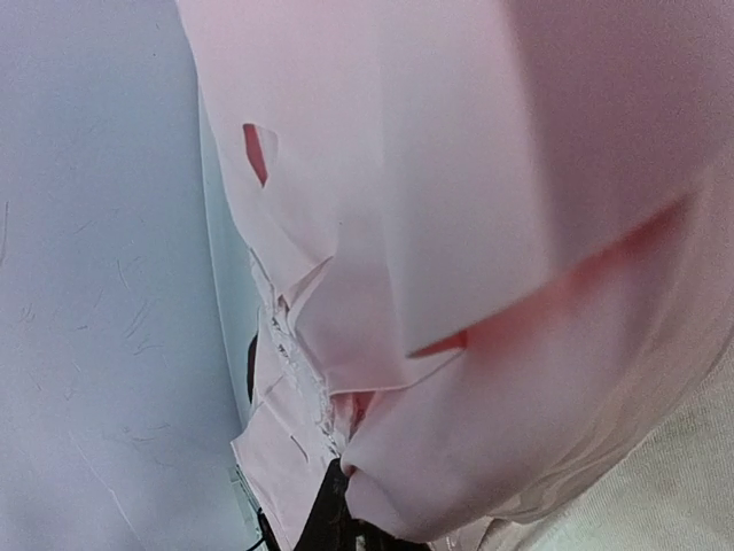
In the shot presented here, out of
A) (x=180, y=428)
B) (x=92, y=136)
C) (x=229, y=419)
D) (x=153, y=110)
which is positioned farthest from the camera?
(x=229, y=419)

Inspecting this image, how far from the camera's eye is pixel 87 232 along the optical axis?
38.5 cm

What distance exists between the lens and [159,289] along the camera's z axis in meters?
0.444

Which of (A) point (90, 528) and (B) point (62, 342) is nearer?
(B) point (62, 342)

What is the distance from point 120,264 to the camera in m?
0.413

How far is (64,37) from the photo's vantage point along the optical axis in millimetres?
317

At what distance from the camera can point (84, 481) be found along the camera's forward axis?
16.23 inches

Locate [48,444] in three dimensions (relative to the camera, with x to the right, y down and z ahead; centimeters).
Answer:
(-41.5, 22.5, 38.1)

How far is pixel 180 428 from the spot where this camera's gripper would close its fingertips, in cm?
48.9

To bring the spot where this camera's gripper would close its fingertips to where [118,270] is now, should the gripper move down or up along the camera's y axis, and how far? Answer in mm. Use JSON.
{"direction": "up", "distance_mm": 59}

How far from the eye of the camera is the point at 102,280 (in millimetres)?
404

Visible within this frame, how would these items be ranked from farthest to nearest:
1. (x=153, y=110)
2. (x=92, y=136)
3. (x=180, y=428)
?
(x=180, y=428)
(x=153, y=110)
(x=92, y=136)

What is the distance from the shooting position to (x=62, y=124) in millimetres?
344

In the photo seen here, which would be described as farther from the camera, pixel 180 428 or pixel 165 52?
pixel 180 428

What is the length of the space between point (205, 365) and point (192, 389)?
4.0cm

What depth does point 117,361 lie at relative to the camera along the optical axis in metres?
0.425

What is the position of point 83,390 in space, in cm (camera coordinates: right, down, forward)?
(-35.1, 14.5, 40.4)

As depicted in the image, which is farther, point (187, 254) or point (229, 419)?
point (229, 419)

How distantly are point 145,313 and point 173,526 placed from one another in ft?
1.177

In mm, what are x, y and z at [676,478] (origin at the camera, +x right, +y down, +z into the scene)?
(81, 52, 69)

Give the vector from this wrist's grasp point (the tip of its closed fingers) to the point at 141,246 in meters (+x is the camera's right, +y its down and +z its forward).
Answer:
(-0.261, -0.087, 0.330)

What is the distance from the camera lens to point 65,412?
0.393 m

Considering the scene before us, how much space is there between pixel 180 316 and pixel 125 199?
0.161 m

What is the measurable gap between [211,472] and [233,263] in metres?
0.357

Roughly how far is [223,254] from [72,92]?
275mm

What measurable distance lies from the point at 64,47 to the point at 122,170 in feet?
0.586
